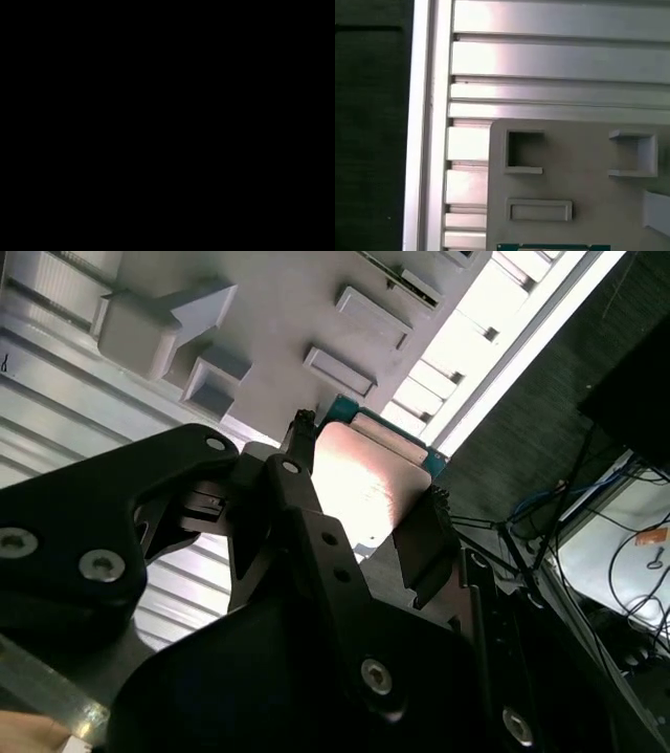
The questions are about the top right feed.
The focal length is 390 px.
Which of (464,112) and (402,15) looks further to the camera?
(402,15)

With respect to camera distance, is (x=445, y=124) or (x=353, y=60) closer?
(x=445, y=124)

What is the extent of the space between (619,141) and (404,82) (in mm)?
994

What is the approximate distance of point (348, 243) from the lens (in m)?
1.19

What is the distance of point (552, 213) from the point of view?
1.094ft

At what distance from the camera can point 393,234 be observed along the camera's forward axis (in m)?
1.19

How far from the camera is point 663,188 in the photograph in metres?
0.34

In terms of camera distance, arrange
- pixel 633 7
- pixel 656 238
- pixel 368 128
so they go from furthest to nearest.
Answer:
1. pixel 368 128
2. pixel 633 7
3. pixel 656 238

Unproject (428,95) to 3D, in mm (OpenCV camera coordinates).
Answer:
(-69, -27, 368)

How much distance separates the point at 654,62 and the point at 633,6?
0.06 m

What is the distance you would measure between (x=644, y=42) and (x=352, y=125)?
106.8 cm

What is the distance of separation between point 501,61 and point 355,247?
1.03 meters

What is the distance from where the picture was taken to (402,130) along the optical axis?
4.009ft

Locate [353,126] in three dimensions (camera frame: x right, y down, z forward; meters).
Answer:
(-0.461, 0.006, 1.238)

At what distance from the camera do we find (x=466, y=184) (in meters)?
0.36

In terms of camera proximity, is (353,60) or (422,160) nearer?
(422,160)

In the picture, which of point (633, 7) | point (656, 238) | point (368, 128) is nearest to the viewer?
point (656, 238)

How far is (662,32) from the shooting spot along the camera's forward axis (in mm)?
358

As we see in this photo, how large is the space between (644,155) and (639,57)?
95 millimetres

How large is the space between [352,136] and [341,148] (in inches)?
1.93

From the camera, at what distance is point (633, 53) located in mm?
359

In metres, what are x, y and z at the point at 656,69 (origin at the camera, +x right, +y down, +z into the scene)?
(0.145, -0.052, 0.356)

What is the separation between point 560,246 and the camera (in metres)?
0.17
